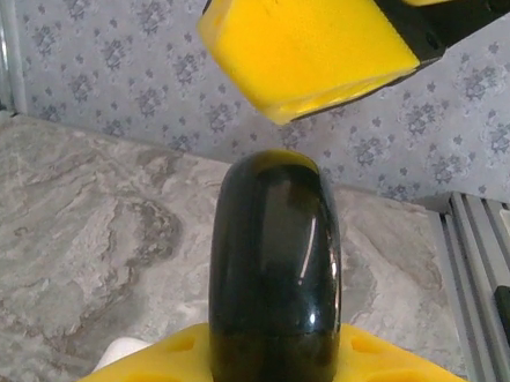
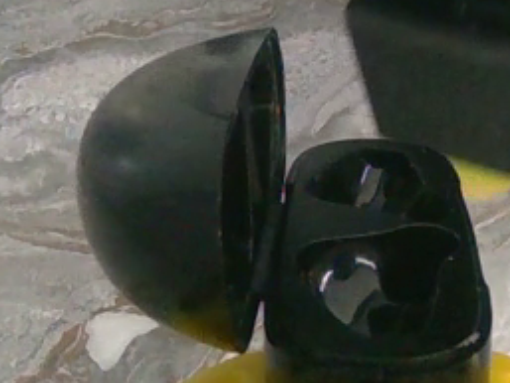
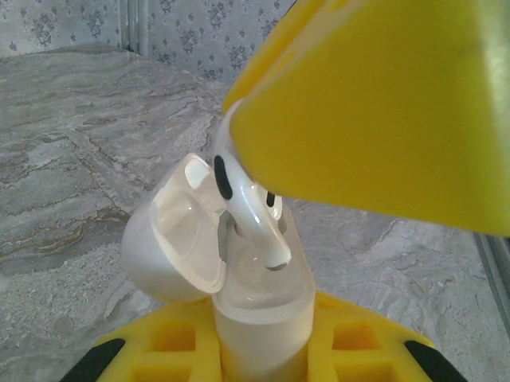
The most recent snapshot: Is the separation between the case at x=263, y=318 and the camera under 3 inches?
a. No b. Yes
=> b
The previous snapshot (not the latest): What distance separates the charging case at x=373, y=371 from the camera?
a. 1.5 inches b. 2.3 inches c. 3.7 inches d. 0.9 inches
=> b
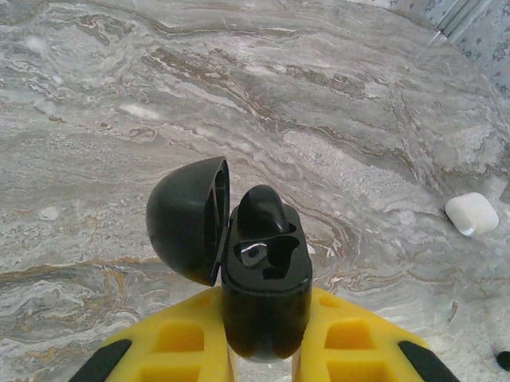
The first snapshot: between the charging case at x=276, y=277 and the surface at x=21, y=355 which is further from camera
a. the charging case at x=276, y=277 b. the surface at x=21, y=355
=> b
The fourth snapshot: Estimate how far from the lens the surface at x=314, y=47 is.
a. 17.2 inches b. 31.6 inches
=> a
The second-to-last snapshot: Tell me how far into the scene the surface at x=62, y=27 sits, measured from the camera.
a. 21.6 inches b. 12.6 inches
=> a
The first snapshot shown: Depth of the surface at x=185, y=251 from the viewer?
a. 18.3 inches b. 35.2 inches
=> a
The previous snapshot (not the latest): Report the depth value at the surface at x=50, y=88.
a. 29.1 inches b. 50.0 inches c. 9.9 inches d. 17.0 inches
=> d
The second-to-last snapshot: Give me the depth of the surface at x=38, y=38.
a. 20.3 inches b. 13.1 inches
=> a
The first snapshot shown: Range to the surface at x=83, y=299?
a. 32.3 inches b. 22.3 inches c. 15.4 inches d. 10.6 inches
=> c
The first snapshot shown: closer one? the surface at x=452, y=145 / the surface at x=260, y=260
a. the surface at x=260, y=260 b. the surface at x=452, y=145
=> a
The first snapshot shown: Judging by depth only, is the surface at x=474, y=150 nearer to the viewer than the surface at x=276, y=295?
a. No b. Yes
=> a
